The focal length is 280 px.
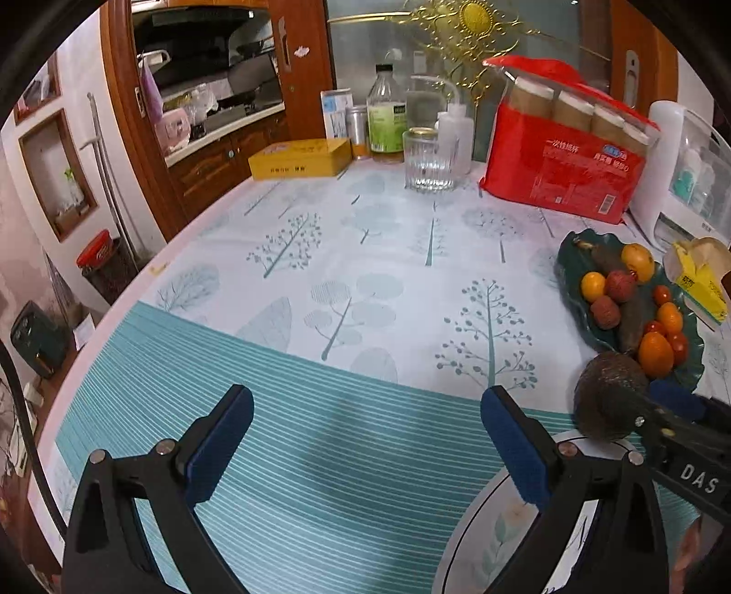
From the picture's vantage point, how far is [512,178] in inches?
13.07

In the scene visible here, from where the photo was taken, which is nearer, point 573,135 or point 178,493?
point 178,493

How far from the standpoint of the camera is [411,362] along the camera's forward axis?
0.20 m

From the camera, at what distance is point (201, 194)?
3.652 feet

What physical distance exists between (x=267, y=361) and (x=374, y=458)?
0.11m

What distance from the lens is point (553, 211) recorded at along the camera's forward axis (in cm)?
35.1

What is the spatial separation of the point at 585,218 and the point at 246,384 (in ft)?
1.72

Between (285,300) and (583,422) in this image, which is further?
(285,300)

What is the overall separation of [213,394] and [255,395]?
0.128 feet

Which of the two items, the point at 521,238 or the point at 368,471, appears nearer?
the point at 368,471

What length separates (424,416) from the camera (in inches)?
6.96

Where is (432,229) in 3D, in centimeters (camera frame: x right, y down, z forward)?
(8.2, -9.5, 31.8)

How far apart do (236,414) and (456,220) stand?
325mm

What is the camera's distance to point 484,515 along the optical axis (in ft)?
0.41

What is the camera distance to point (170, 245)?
360 mm

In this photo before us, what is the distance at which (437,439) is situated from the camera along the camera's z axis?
0.539 ft

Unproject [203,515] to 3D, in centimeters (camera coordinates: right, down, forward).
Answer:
(-11.0, 14.1, 13.0)
